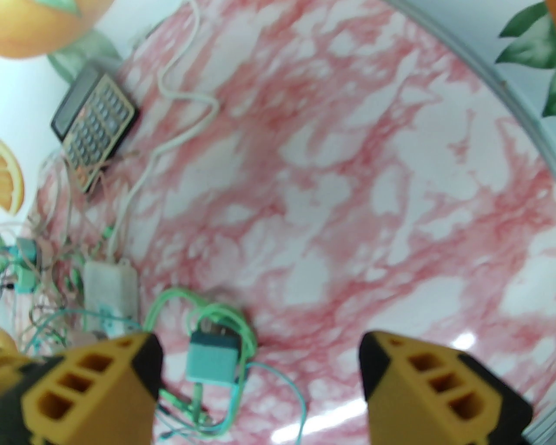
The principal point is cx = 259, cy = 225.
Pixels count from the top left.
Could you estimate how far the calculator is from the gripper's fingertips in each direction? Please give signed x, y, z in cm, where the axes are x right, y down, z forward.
(-23.7, -18.6, 25.5)
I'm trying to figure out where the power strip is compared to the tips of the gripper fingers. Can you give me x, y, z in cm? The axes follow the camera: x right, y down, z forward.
(-16.4, 3.1, 18.5)
